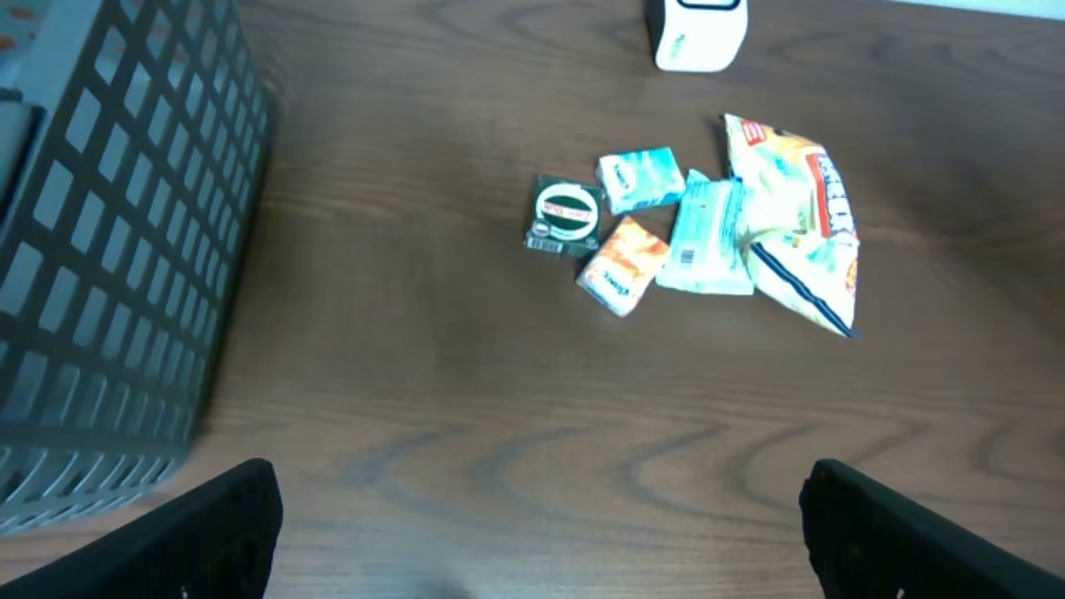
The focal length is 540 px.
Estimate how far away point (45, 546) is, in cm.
36.9
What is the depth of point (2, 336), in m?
0.192
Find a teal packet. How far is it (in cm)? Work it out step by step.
Pixel: (641, 177)
Edges: (605, 186), (680, 171)
Size in pixels = sqrt((680 - 605)^2 + (186 - 171)^2) = 76 px
Real size: about 7.3 cm
Depth = focal length * real size / size in pixels = 540 * 7.3 / 76 = 51.9 cm
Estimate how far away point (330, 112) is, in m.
0.513
